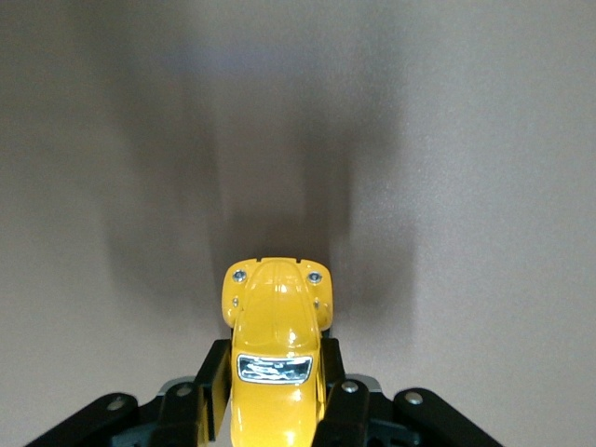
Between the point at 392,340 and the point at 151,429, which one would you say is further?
the point at 392,340

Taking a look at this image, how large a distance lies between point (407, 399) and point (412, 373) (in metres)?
0.066

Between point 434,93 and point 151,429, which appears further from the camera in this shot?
point 434,93

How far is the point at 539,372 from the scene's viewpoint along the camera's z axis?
0.534 feet

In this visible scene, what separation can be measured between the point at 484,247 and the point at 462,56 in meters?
0.077

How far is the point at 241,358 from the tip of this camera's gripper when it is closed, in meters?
0.032

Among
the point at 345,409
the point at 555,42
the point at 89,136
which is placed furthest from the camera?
the point at 89,136

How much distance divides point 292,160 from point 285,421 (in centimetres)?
10.2

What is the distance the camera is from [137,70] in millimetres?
147

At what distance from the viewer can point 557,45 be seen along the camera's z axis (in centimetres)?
13.2

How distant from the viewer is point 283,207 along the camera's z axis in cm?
15.6

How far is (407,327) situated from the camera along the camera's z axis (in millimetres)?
163

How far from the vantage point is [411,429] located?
10.0 cm

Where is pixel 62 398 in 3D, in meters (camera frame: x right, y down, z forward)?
(-0.124, 0.091, 0.187)

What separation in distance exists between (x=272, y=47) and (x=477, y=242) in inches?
4.54

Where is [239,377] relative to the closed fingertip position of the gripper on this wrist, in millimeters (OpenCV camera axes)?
(-12, -3, -29)

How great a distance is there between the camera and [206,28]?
141mm

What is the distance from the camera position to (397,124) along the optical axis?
0.143 m

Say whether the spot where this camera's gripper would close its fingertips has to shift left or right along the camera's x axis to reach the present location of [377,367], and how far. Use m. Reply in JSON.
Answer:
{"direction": "right", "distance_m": 0.047}

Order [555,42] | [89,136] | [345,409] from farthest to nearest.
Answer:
[89,136]
[555,42]
[345,409]

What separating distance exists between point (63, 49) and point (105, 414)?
0.459ft

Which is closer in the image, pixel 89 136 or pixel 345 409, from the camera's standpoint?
pixel 345 409

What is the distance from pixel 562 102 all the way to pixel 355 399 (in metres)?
0.133

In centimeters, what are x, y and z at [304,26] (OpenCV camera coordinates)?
(0.1, -7.6, 13.7)

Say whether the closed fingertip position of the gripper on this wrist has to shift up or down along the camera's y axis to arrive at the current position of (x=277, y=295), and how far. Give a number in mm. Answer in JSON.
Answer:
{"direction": "up", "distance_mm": 32}

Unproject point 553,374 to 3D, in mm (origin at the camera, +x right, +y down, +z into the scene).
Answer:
(115, 68, 163)

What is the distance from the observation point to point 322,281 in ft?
0.494
